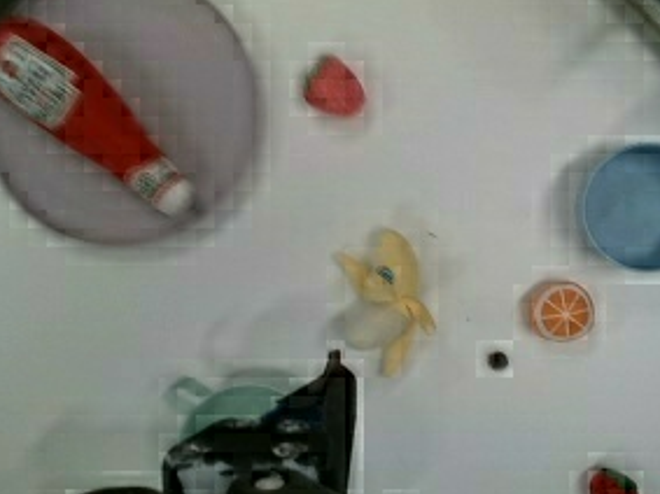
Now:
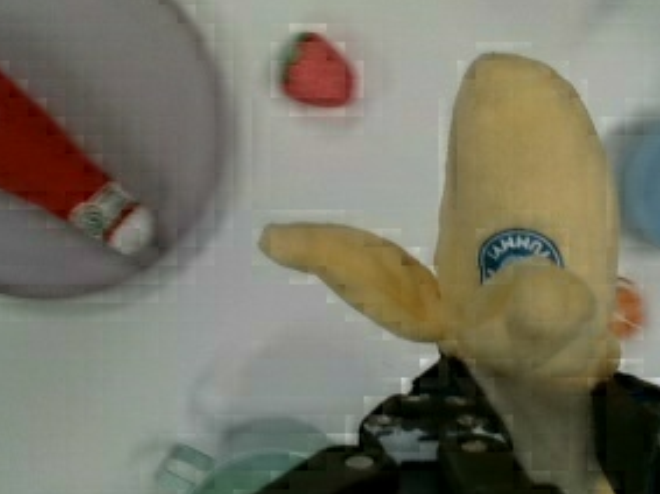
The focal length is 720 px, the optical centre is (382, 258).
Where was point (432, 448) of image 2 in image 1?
on the gripper
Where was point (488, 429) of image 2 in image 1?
on the gripper
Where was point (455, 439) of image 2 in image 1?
on the gripper
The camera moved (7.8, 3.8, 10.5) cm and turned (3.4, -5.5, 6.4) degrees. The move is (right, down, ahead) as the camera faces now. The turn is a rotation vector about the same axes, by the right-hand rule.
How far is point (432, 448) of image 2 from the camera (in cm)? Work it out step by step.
In image 1: it moves with the camera, so can't triangulate
Estimated depth ≈ 11.7 cm
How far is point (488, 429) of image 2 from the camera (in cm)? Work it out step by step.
In image 1: it moves with the camera, so can't triangulate
Estimated depth ≈ 12.3 cm
